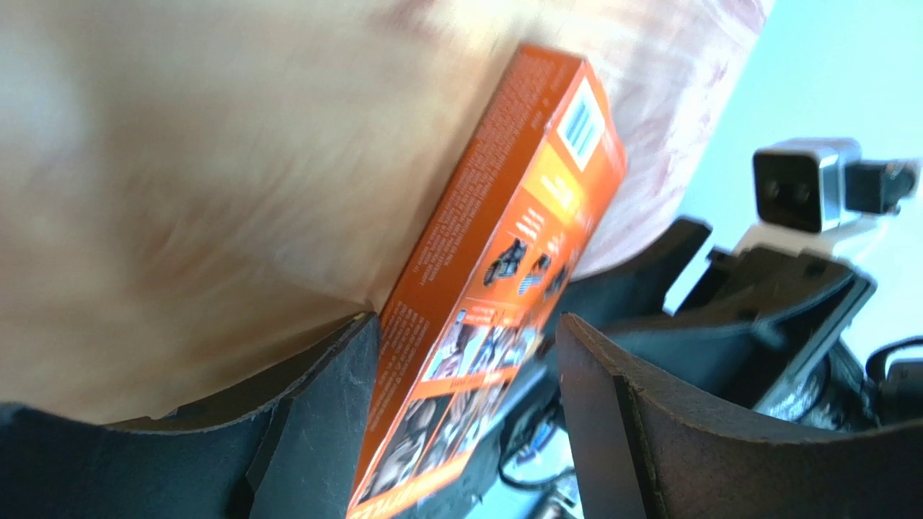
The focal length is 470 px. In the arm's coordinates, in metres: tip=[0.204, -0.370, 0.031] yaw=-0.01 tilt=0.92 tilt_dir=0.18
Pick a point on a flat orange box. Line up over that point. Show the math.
Flat orange box: pixel (510, 249)
Going straight down, the gripper lands at: (461, 320)
Gap right in the image ≈ 0.025 m
Gap up in the image ≈ 0.014 m
Image right, in the arm's axes = (cos(yaw), sin(yaw)) = (cos(-0.01), sin(-0.01)) = (1.000, -0.010)
Image up, in the arm's axes = (-sin(yaw), cos(yaw)) = (0.010, 1.000)
Move = gap right × image right + gap up × image up = 0.025 × (1.000, -0.010) + 0.014 × (0.010, 1.000) = (0.025, 0.014) m
New position = tip + move = (0.204, -0.370) + (0.025, 0.014) = (0.229, -0.356) m
Distance to move = √(0.025² + 0.014²) = 0.029 m
Lined up before moving (within 0.02 m)? 0.029 ≥ 0.02, so no
